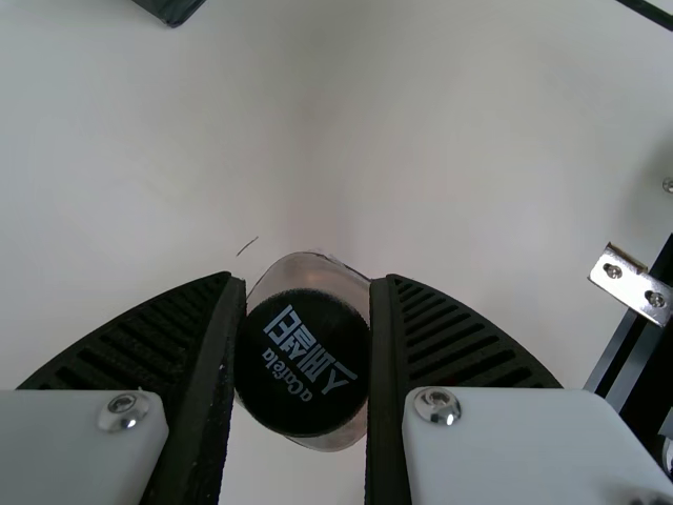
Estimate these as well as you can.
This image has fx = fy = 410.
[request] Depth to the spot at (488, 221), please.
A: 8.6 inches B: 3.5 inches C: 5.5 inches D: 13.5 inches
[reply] D
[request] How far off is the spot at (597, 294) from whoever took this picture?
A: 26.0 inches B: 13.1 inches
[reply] B
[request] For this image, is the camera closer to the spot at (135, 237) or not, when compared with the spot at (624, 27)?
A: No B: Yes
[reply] B
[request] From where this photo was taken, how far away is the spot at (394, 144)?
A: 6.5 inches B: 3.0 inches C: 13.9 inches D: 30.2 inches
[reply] C
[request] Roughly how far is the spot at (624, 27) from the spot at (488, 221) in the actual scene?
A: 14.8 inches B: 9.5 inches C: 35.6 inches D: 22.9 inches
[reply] B
